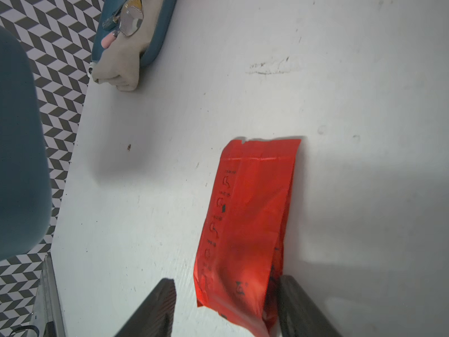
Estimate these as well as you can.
> how far from the beige cloth at [116, 69] are the gripper tips right now
[A] 46.3 centimetres [B] 85.8 centimetres [C] 25.0 centimetres
C
